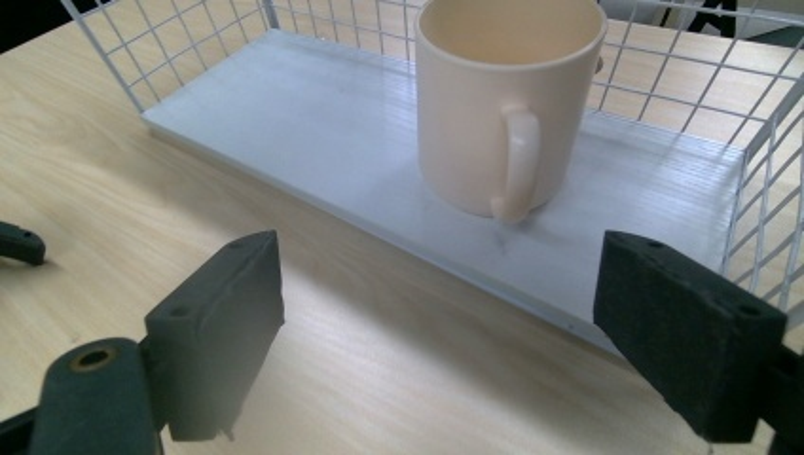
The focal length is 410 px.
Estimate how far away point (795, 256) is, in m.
0.14
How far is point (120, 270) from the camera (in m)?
0.25
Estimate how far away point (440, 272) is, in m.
0.23
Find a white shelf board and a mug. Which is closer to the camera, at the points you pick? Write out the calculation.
White shelf board: at (300, 109), depth ≈ 30.5 cm
Mug: at (507, 52), depth ≈ 22.6 cm
Compare the depths: 22.6 < 30.5
Answer: mug
